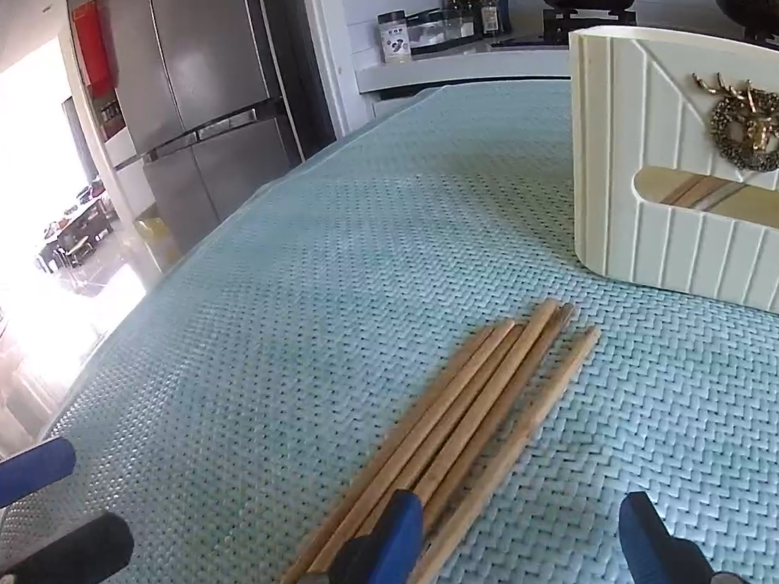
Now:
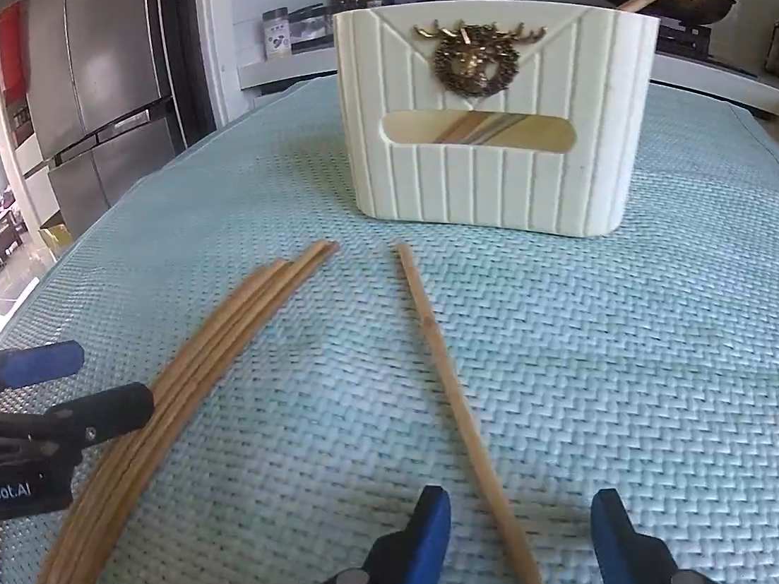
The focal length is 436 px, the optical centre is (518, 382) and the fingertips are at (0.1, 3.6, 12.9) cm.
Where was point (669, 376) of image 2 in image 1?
out of view
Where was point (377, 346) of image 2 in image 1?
[660, 451]
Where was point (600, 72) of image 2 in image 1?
out of view
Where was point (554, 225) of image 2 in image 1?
out of view
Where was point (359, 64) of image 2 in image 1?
[616, 103]
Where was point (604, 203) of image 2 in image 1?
out of view
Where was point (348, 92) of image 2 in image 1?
[593, 133]
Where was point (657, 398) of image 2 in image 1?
out of view
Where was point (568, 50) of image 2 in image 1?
out of view
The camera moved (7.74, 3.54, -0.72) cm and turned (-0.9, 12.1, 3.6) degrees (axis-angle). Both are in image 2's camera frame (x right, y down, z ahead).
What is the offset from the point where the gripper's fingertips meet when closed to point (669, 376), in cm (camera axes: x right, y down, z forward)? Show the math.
Match in image 1: out of view, so can't triangulate
Depth by eye ≈ 16.5 cm
Right of the camera ≈ 6.0 cm
Down from the camera ≈ -0.2 cm
Offset = (right, down, depth) − fingertips = (6.0, -0.2, 16.5) − (0.1, 3.6, 12.9) = (5.9, -3.8, 3.6) cm
Is that point where the fingertips would close? no
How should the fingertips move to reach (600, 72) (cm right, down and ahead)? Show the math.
Match in image 1: out of view, so can't triangulate
Depth by eye ≈ 15.1 cm
Right of the camera ≈ 3.6 cm
Down from the camera ≈ -13.5 cm
Offset = (right, down, depth) − fingertips = (3.6, -13.5, 15.1) − (0.1, 3.6, 12.9) = (3.5, -17.1, 2.2) cm
Is that point where the fingertips would close? no
